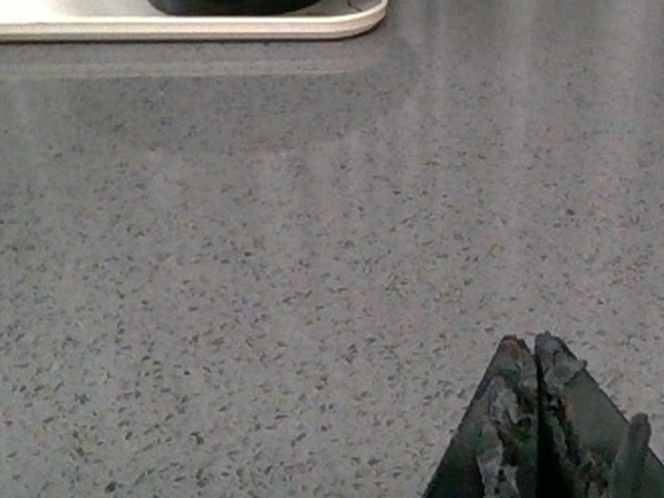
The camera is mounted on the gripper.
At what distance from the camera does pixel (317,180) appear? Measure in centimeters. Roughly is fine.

roughly 31 cm

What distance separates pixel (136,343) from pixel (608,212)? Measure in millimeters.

roughly 166 mm

